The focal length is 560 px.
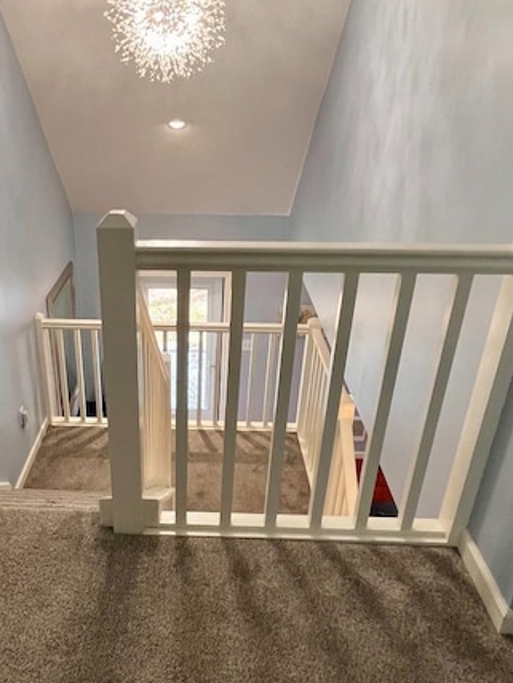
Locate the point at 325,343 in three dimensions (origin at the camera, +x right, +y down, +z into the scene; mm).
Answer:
(477, 32, 4368)

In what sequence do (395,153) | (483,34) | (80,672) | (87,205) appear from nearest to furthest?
(80,672) → (483,34) → (395,153) → (87,205)

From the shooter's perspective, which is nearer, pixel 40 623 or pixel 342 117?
pixel 40 623

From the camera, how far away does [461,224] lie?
77.7 inches

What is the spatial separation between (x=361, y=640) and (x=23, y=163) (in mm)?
3926

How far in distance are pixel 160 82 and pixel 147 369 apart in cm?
237

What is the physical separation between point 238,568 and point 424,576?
52 cm

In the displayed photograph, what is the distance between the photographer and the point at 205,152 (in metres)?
5.10

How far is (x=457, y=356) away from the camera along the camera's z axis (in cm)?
191

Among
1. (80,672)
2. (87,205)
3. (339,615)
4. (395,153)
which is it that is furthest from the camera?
(87,205)

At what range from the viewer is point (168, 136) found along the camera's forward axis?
15.9 feet

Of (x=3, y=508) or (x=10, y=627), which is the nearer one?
(x=10, y=627)

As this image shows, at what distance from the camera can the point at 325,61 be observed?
4.13 m

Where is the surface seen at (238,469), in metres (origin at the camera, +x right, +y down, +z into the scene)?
(-0.16, 0.94, 4.08)

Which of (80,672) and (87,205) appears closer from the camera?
(80,672)

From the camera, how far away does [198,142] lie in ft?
16.2

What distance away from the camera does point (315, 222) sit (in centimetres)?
489

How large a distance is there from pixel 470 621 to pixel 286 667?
0.52 m

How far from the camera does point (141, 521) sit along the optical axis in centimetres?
165

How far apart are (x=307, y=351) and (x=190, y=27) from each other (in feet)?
7.50

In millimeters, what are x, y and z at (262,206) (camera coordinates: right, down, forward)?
(14, -1419, 6128)

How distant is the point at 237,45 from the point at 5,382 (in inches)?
108

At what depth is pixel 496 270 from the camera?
142cm
